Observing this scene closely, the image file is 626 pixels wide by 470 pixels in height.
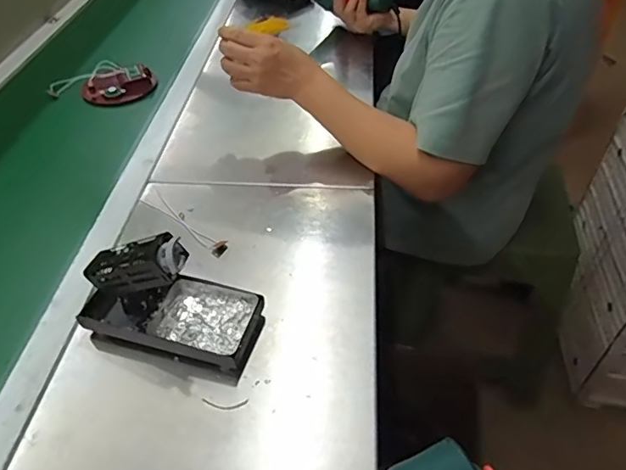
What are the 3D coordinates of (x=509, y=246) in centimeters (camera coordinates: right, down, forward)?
(36.1, 2.1, 93.1)

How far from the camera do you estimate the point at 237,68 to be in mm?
666

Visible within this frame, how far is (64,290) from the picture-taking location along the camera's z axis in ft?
1.740

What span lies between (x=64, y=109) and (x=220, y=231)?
42.7 centimetres

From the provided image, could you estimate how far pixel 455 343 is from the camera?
1.193 m

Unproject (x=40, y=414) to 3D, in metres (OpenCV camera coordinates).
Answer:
(-0.237, 0.156, 0.437)

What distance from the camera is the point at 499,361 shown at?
3.963 ft

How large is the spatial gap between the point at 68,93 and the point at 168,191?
34.6 cm

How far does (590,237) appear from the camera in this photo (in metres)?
1.188

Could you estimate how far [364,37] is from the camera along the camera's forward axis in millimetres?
976

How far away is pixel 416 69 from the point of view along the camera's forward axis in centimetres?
70.3

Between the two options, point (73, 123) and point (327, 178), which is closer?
point (327, 178)

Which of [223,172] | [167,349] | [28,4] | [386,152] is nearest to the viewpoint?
[167,349]

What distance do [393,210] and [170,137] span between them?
1.242ft

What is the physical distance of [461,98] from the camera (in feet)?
1.859

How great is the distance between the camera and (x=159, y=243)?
1.407 ft

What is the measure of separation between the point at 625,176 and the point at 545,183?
0.180 metres

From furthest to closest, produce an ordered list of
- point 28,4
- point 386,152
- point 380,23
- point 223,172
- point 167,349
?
point 28,4 → point 380,23 → point 223,172 → point 386,152 → point 167,349

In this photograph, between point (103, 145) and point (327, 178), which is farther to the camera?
point (103, 145)

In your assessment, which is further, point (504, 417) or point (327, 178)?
point (504, 417)

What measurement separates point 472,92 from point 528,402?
0.908m

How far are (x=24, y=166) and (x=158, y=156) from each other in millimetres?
277

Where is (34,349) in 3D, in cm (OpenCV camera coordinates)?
(-27.0, 11.1, 48.7)
